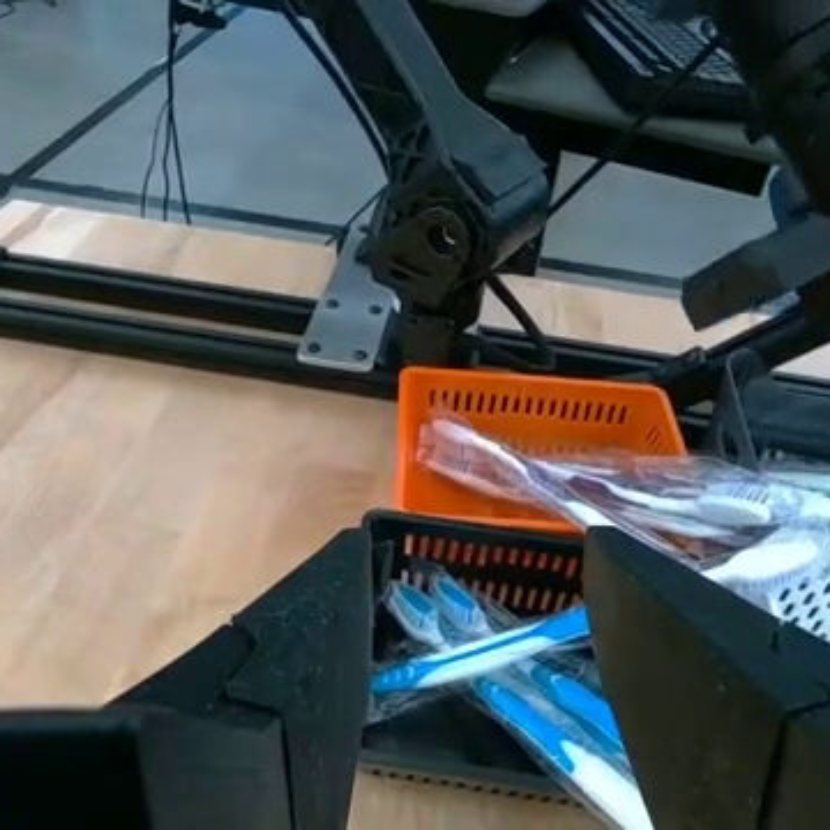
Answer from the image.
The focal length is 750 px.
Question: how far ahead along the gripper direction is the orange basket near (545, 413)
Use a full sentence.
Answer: Along the gripper's pointing direction, the orange basket near (545, 413) lies ahead of the fingertips by 12.2in.

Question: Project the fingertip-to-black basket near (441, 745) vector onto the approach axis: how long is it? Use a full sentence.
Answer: The approach-axis offset between the TCP and the black basket near (441, 745) is 5.9in.

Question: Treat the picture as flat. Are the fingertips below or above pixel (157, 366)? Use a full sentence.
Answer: The fingertips appear below pixel (157, 366) in the picture.

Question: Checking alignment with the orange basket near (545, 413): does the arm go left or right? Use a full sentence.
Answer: The orange basket near (545, 413) is positioned to the gripper's right.

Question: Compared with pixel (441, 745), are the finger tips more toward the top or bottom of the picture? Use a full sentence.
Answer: The finger tips are closer to the top edge than pixel (441, 745).

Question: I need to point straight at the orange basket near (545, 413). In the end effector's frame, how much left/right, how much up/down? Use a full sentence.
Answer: In the tool frame, pointing the fingers straight at the orange basket near (545, 413) calls for a shift of 2.7in to the right and 3.4in down.

